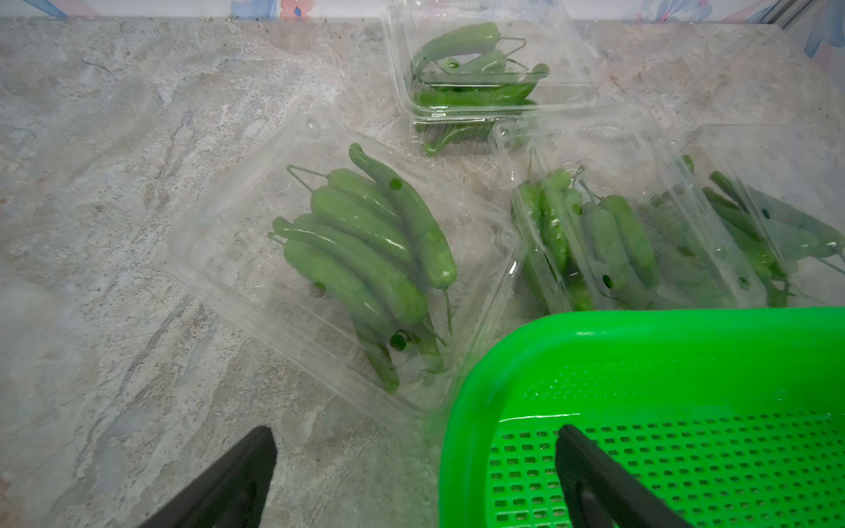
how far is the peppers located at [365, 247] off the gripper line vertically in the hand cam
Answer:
Up by 1.6 cm.
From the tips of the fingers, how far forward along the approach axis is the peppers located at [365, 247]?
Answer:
10.7 cm.
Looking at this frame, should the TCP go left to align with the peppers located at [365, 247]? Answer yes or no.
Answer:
Yes.
